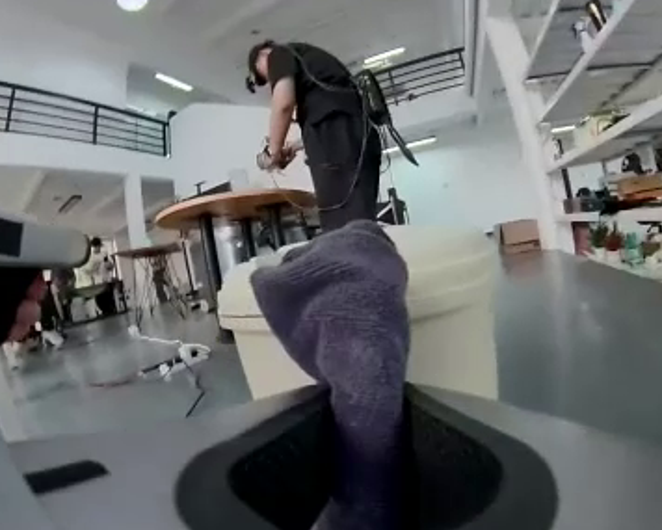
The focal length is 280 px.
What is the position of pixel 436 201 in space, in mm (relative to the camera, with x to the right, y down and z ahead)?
(2197, -1328, 5520)

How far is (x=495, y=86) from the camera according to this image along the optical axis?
332.5 cm

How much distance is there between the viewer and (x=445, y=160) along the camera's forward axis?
533.8cm

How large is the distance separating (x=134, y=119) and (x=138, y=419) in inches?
239.50

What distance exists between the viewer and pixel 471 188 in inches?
205.40

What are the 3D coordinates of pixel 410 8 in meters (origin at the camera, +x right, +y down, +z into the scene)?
(1.646, -5.856, 4.767)

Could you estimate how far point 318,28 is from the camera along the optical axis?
17.574 ft

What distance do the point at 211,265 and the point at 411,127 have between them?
183.88 inches

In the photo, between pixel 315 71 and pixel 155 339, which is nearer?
pixel 315 71

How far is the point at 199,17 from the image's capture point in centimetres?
438.9

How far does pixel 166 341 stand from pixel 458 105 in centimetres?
536.8

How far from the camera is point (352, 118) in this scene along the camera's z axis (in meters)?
1.139

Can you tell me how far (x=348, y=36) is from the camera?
5.703 meters

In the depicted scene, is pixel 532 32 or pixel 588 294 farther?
pixel 532 32

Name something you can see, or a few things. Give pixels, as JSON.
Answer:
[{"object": "bin", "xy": [467, 320]}, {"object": "cloth", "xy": [337, 320]}]

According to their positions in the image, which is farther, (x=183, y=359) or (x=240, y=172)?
(x=240, y=172)

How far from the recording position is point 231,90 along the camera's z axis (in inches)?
259.64

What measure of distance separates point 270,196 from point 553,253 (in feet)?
7.274
